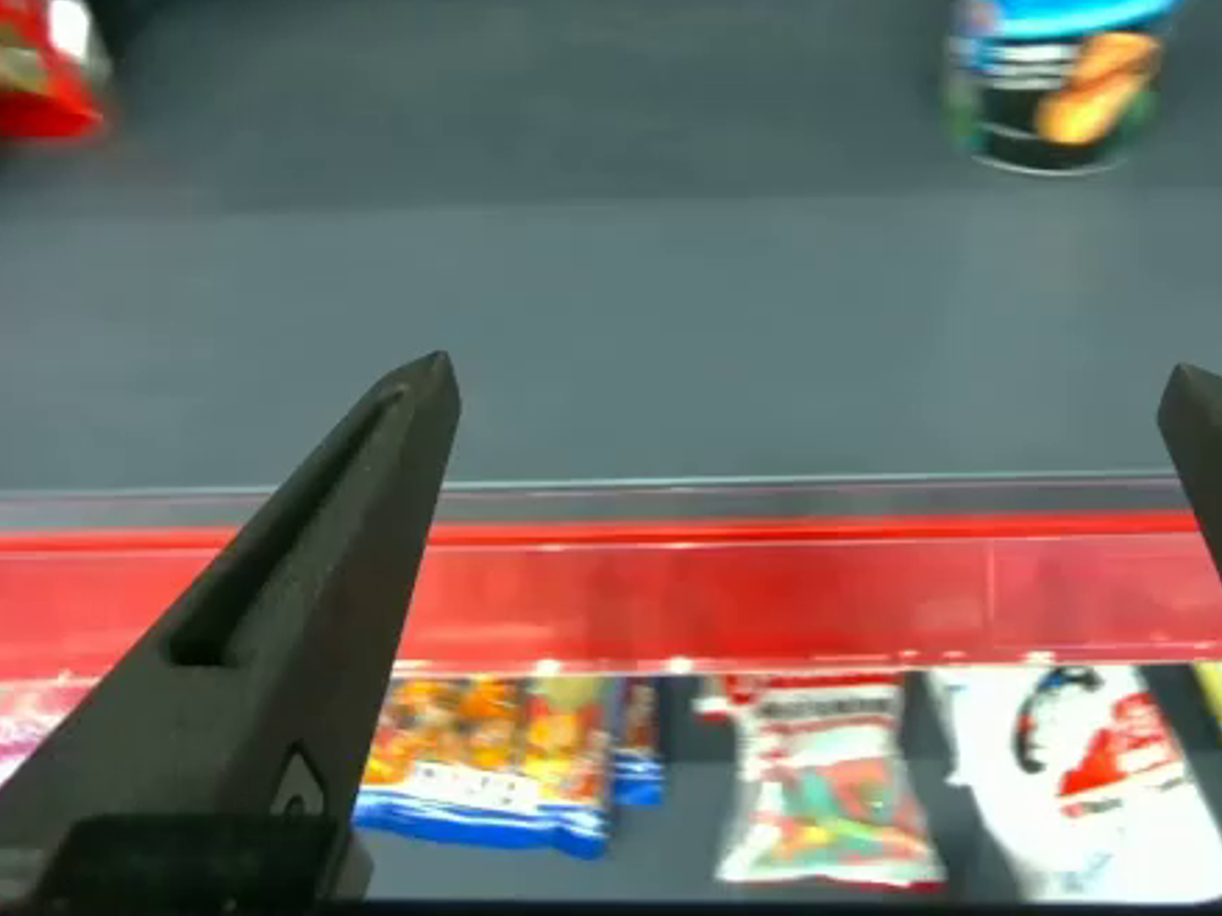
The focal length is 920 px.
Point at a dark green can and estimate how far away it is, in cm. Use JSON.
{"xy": [1067, 40], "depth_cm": 23.7}
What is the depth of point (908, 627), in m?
0.190
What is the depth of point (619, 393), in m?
0.205
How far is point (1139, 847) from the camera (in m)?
0.448
